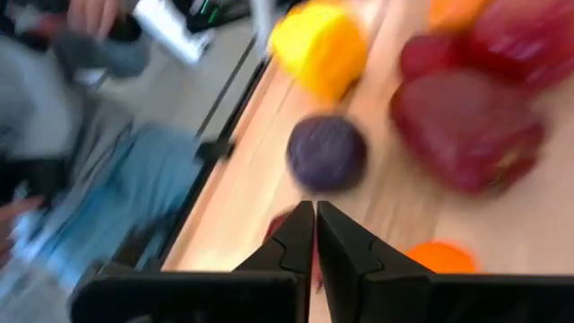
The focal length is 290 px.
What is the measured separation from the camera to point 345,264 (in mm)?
70

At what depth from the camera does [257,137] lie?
315 millimetres

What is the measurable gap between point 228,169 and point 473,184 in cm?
22.8

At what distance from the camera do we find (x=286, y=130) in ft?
0.968

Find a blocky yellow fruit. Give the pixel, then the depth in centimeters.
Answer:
(316,42), 22.5 centimeters

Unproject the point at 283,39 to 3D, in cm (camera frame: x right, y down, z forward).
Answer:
(-0.3, -10.4, 24.4)

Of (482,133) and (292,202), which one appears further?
(292,202)

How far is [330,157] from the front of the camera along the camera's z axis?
191mm

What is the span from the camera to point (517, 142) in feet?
0.450

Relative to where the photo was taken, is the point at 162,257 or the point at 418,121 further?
the point at 162,257

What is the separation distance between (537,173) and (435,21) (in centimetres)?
12.4

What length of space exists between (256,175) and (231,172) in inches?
1.38

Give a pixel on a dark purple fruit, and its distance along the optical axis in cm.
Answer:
[326, 153], 19.2 cm

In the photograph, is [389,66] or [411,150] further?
[389,66]

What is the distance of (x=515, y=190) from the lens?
164 millimetres

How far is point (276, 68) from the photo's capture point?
36.7cm

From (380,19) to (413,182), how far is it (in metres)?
0.199

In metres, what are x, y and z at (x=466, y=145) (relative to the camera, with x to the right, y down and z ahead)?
(0.089, -0.009, 0.144)

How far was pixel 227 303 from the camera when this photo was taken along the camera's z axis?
0.122 feet
